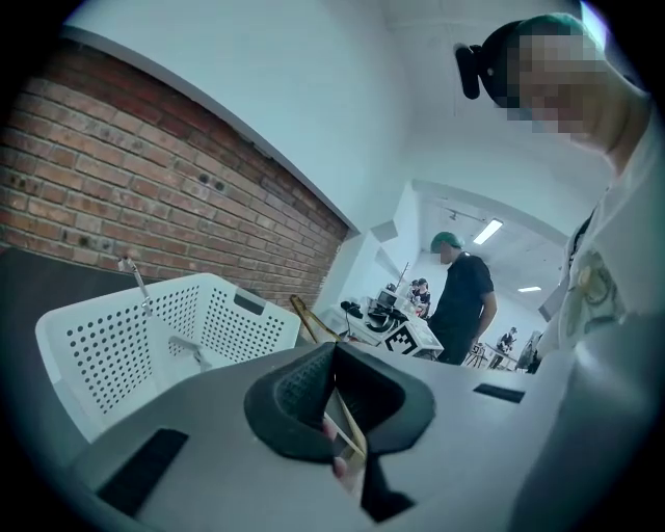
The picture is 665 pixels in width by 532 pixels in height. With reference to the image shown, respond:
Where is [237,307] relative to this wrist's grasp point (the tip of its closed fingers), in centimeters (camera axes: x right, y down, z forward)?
(-23.7, 4.4, 22.1)

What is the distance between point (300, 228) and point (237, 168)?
508 mm

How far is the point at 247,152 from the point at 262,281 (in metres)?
0.69

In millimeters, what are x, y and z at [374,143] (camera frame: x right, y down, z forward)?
(311, -940, 1005)

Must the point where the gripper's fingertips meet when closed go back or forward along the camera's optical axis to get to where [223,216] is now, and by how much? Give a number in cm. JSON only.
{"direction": "forward", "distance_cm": 48.1}

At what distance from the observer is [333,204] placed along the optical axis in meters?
0.95

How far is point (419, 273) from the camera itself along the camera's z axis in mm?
4275

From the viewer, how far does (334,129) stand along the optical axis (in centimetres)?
68.9

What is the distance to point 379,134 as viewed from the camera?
1.01 meters

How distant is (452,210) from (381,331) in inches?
124.90

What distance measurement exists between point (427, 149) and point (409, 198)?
591 millimetres

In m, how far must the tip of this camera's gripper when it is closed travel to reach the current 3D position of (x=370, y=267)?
1.61

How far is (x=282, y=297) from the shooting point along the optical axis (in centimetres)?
108.5

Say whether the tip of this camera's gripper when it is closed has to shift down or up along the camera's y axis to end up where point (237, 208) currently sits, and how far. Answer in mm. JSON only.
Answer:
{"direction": "up", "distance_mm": 317}

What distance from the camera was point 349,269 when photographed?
137.3cm

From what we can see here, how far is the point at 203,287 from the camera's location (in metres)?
0.30

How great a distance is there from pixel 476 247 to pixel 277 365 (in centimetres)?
536.2

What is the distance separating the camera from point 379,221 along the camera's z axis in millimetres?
1301

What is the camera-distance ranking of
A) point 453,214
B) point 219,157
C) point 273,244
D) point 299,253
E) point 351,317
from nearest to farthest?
point 219,157 → point 273,244 → point 299,253 → point 351,317 → point 453,214

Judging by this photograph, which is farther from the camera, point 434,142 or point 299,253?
point 434,142

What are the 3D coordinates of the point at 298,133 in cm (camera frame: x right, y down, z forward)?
(-15.6, -58.7, 56.2)

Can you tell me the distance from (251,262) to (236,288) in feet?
1.70

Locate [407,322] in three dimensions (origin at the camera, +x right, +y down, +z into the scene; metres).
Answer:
(0.137, 0.106, 0.267)

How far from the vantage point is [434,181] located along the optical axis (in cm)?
120.3

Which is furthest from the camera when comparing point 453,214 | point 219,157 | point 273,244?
point 453,214

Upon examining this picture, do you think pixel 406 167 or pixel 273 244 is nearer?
pixel 273 244
